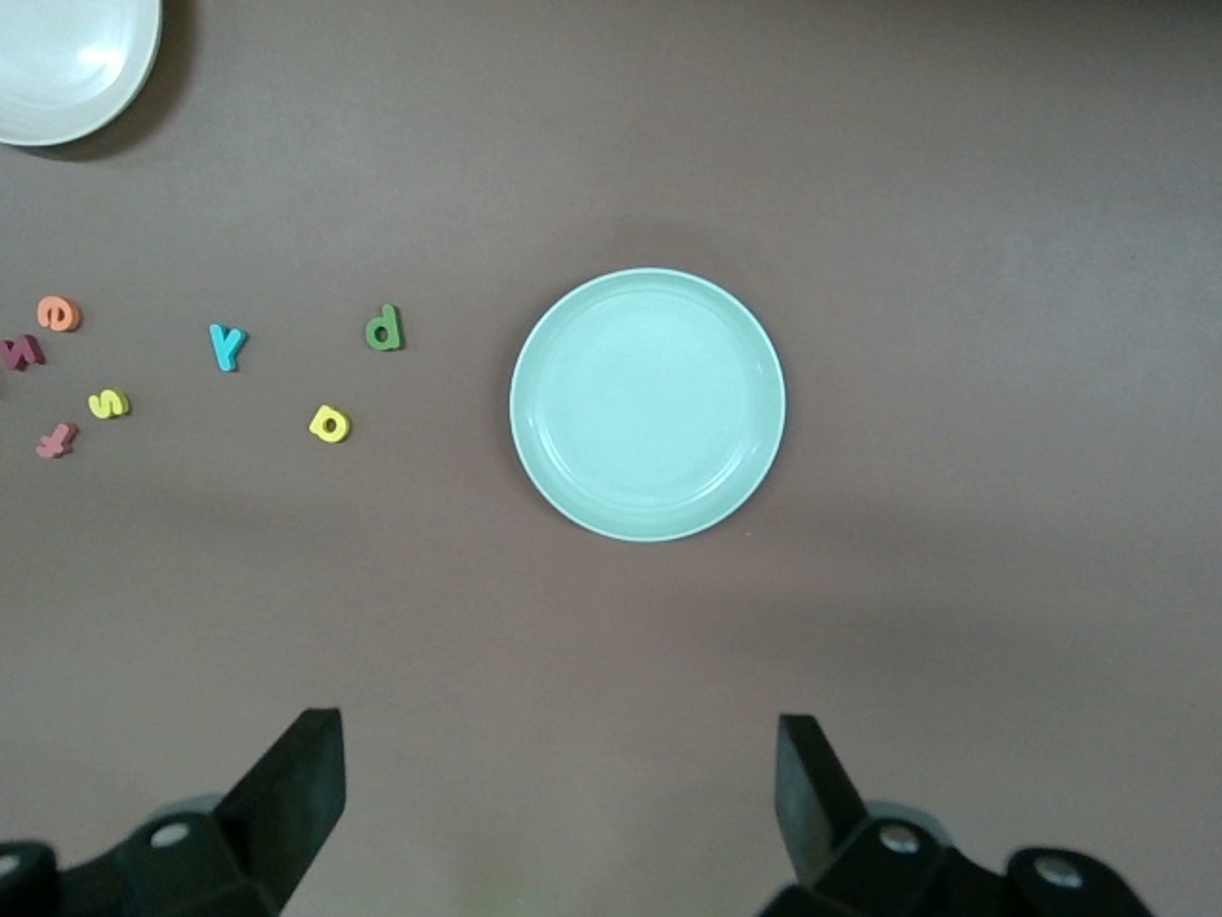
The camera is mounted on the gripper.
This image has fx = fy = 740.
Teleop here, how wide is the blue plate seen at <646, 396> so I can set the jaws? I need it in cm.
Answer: 19.8 centimeters
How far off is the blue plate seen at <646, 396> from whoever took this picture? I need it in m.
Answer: 0.554 meters
